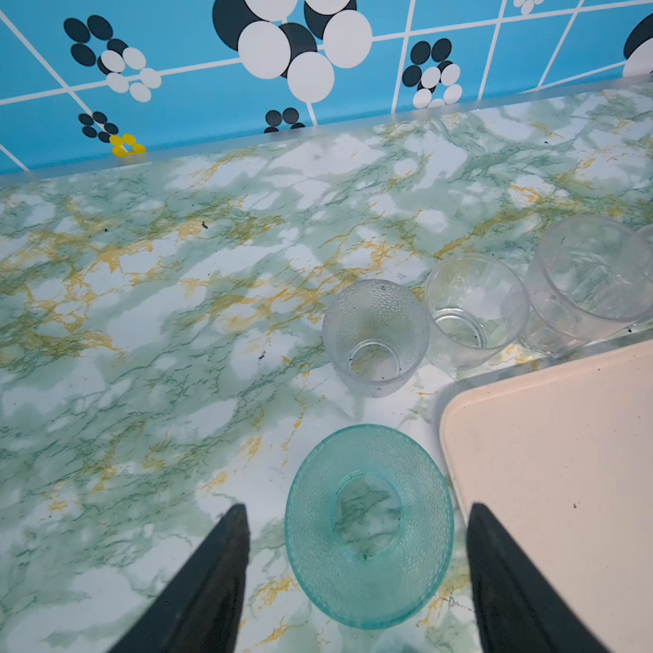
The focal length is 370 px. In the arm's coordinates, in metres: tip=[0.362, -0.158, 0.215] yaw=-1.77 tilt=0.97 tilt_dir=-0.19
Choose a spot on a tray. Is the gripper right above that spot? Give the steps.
Tray: pixel (651, 475)
Where the gripper would land: (353, 528)
Gap right in the image ≈ 0.224 m
Gap up in the image ≈ 0.031 m
Image right, in the arm's axes = (cos(yaw), sin(yaw)) = (cos(-1.77), sin(-1.77)) = (-0.198, -0.980)
Image up, in the arm's axes = (-sin(yaw), cos(yaw)) = (0.980, -0.198)
Move = gap right × image right + gap up × image up = 0.224 × (-0.198, -0.980) + 0.031 × (0.980, -0.198) = (-0.014, -0.226) m
Target = tip + move = (0.362, -0.158) + (-0.014, -0.226) = (0.348, -0.384) m
Distance to move = √((-0.014)² + (-0.226)²) = 0.226 m
Lined up (within 0.02 m)? 0.226 ≥ 0.02, so no
